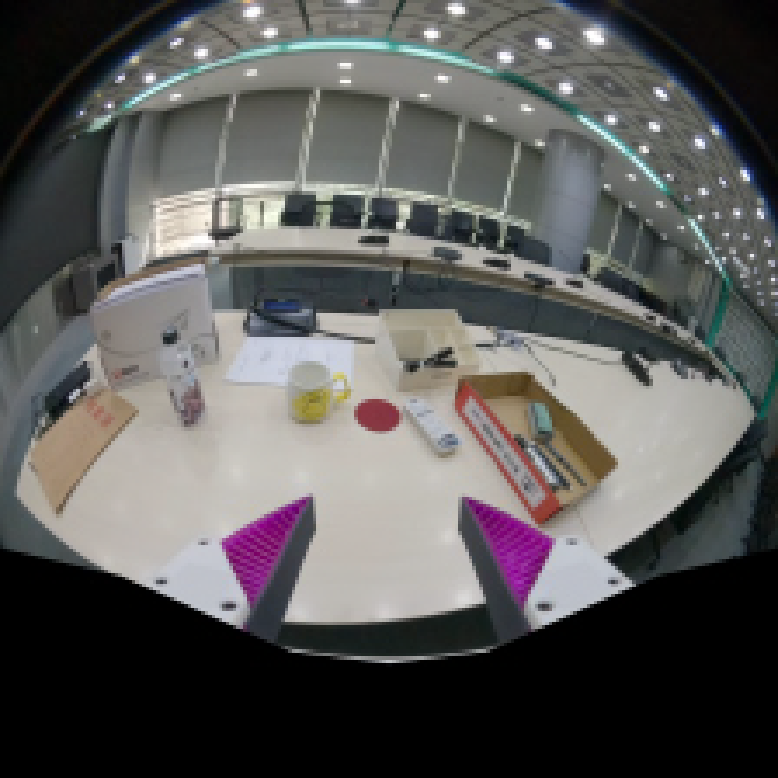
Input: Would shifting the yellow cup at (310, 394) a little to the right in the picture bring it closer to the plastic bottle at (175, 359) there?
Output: no
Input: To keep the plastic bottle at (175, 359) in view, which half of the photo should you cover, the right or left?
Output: right
